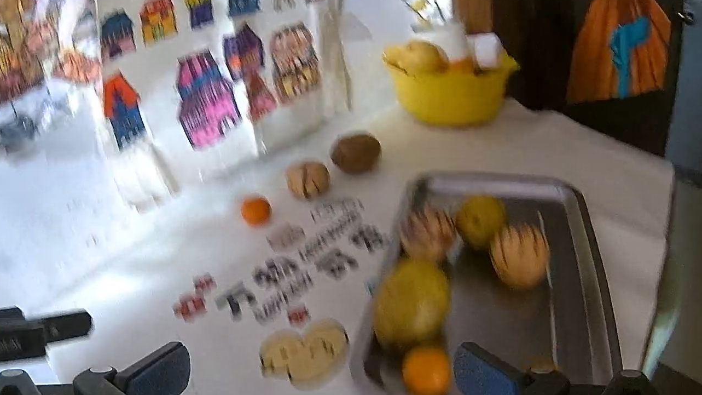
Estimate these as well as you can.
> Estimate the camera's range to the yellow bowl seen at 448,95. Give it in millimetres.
Depth: 533 mm.
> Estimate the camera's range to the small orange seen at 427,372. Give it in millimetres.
Depth: 258 mm.
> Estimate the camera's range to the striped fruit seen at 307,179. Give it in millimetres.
Depth: 471 mm.
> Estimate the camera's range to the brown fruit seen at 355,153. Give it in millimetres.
Depth: 498 mm.
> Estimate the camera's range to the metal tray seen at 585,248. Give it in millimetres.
Depth: 335 mm.
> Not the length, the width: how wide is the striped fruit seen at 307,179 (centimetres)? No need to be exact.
Around 5 cm across.
